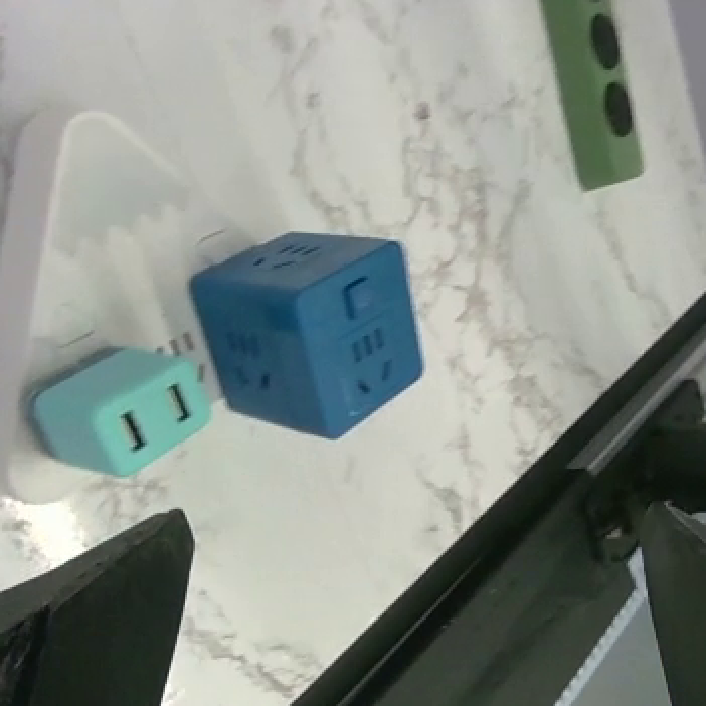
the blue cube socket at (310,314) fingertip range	14 cm.
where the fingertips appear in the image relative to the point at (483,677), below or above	Above.
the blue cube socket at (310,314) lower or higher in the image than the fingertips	Higher.
